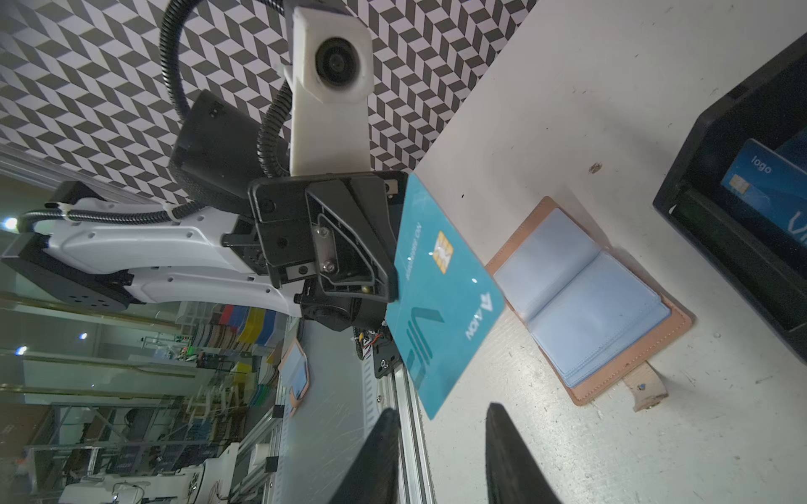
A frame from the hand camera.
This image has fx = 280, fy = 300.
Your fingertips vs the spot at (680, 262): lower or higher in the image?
Lower
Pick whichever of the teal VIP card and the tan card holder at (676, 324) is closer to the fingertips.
The teal VIP card
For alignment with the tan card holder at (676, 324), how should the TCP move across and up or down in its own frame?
18.1 cm right, 3.8 cm down
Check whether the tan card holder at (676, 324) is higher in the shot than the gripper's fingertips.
Yes
